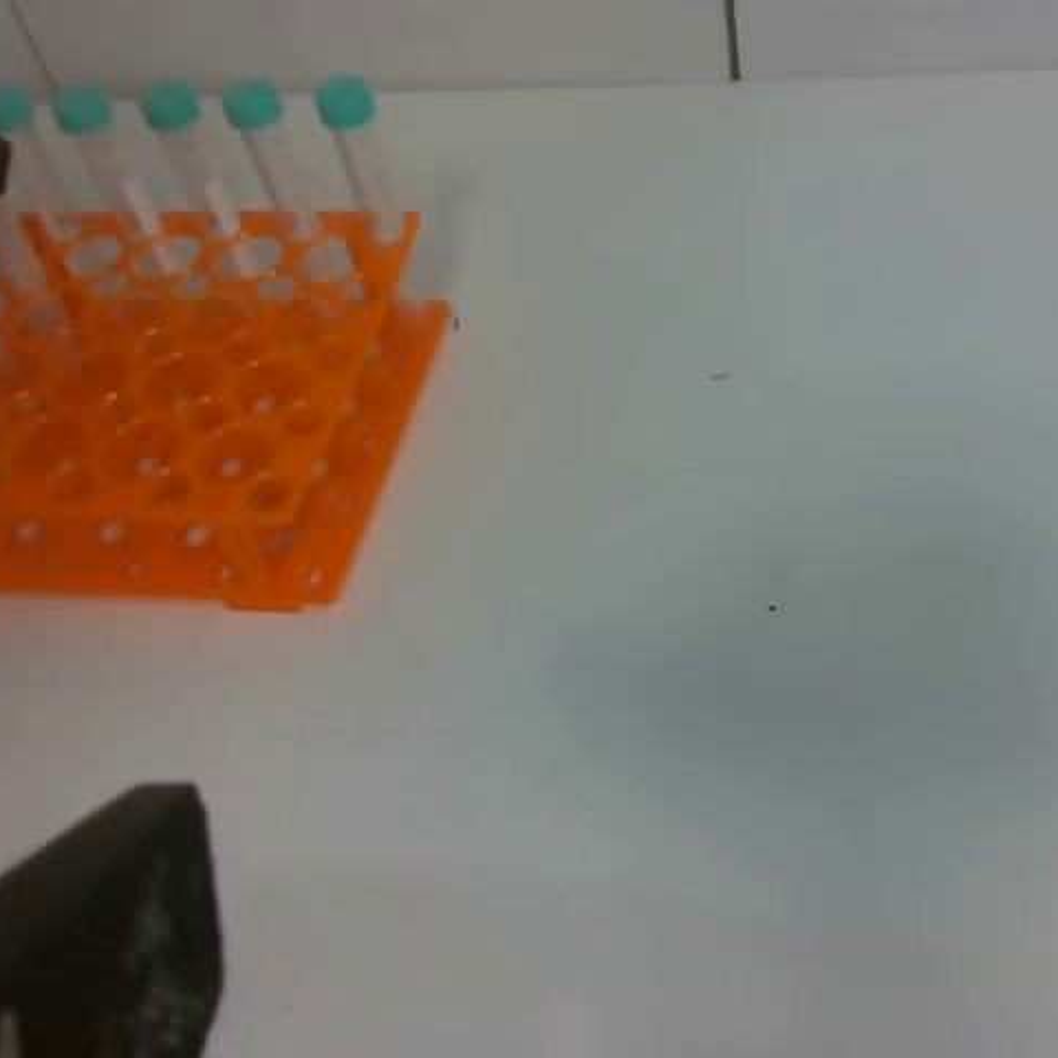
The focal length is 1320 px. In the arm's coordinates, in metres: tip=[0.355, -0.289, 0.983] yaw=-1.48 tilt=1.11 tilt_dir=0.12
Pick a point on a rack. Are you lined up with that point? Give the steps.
Rack: pixel (177, 422)
Going straight down, the gripper lands: below the image
Error right in the image ≈ -0.203 m
Error up in the image ≈ 0.306 m
Image right, in the arm's axes = (cos(yaw), sin(yaw)) = (cos(-1.48), sin(-1.48)) = (0.091, -0.996)
Image up, in the arm's axes = (-sin(yaw), cos(yaw)) = (0.996, 0.091)
Move = error right × image right + error up × image up = -0.203 × (0.091, -0.996) + 0.306 × (0.996, 0.091) = (0.286, 0.230) m
Target = tip + move = (0.355, -0.289) + (0.286, 0.230) = (0.641, -0.059) m
Distance to move = √(0.286² + 0.230²) = 0.367 m
Lined up (within 0.02 m)? 0.367 ≥ 0.02, so no
